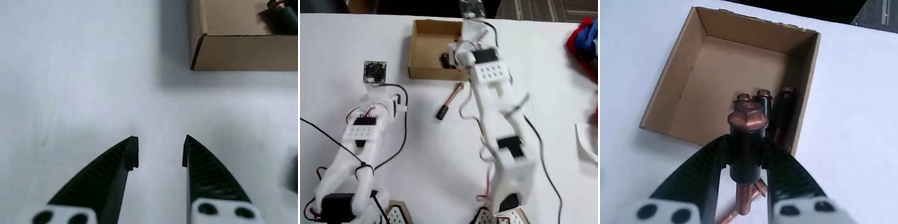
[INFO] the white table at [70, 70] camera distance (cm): 21.0
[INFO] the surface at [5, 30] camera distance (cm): 23.1
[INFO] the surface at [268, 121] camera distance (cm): 18.4
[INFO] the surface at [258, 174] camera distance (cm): 16.9
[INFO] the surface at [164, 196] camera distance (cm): 16.5
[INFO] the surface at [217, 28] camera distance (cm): 21.8
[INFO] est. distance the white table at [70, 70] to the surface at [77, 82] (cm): 1.7
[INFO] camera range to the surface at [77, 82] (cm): 20.4
